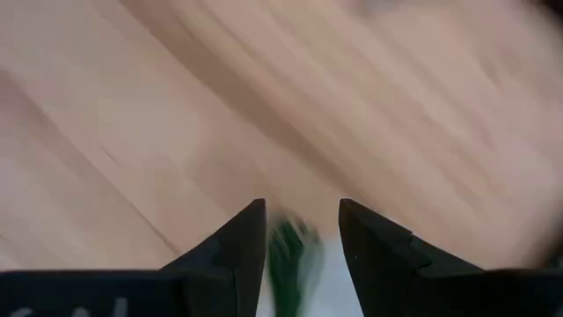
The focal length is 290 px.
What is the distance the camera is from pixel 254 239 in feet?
0.255

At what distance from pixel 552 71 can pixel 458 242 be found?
185mm

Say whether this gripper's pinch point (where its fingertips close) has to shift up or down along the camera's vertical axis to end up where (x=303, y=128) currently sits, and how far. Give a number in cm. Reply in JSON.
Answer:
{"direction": "up", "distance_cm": 4.6}

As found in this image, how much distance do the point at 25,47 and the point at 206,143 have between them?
18.1 cm

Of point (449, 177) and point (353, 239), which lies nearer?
point (353, 239)

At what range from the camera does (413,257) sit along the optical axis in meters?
0.063

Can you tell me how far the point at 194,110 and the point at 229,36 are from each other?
0.075 m

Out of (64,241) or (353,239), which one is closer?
(353,239)

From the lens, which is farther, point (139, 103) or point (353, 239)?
point (139, 103)

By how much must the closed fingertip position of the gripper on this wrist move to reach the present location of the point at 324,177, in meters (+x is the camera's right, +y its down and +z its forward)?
(0.027, -0.004, 0.133)

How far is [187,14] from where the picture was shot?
0.848ft

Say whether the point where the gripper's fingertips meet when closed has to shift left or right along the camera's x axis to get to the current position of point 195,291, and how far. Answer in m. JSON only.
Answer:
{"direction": "left", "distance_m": 0.021}

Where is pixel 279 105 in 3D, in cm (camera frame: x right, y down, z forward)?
(0.0, -4.8, 24.9)

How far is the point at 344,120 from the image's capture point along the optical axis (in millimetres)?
250

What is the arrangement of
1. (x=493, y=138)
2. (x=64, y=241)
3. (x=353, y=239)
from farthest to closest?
(x=493, y=138)
(x=64, y=241)
(x=353, y=239)

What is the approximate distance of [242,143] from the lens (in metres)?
0.243

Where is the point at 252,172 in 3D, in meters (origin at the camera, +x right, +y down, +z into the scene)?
(-0.022, 0.010, 0.240)

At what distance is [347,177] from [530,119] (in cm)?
17.9

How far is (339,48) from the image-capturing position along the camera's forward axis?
25.9cm

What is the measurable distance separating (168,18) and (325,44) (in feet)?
0.472

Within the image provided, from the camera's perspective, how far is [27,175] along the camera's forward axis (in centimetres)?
23.2

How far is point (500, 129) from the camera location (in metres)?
0.254

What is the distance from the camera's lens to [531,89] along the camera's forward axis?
10.27 inches

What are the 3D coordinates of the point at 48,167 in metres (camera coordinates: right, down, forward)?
(-0.191, 0.006, 0.234)

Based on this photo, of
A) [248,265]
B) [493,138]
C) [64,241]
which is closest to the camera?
[248,265]

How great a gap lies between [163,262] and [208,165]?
0.085m

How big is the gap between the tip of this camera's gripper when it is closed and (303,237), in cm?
13.3
